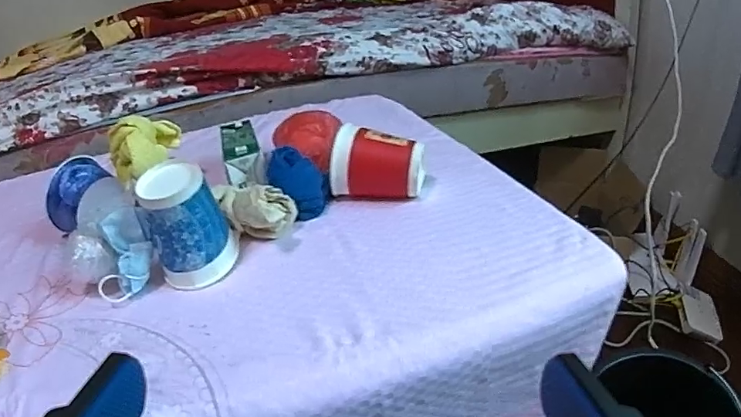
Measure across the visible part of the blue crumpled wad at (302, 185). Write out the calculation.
Actual span ~ 7.5 cm
Endpoints: (273, 149), (323, 212)
Span in the image = sqrt((323 - 273)**2 + (212 - 149)**2) = 80 px
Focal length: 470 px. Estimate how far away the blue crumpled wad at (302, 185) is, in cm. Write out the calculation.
Depth = focal length * actual span / span in the image = 470 * 7.5 / 80 = 44.1 cm
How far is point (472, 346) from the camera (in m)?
0.294
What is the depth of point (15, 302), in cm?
35.8
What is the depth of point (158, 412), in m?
0.258
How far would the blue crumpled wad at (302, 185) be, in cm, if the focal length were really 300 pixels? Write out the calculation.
Depth = focal length * actual span / span in the image = 300 * 7.5 / 80 = 28.1 cm
